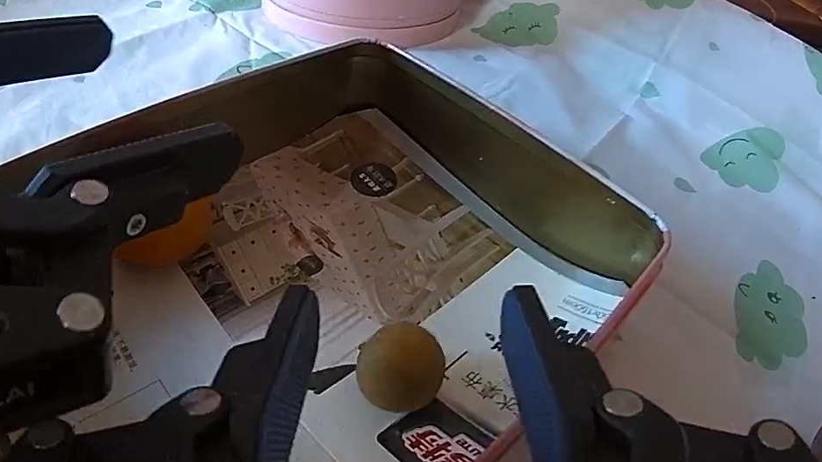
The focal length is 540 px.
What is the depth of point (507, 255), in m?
0.198
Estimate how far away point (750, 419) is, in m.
0.147
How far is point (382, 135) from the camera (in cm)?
23.6
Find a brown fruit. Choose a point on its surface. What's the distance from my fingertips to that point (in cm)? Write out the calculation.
Where the fingertips would meet: pixel (411, 309), depth ~ 12.9 cm
Brown fruit: pixel (402, 361), depth ~ 13.3 cm
Ahead = object depth - fingertip depth = 13.3 - 12.9 = 0.4 cm
Right of the fingertips ~ -0.2 cm
Down from the fingertips ~ 1.6 cm
Distance = sqrt(ahead**2 + right**2 + down**2) = sqrt(0.4**2 + (-0.2)**2 + 1.6**2) = 1.7 cm
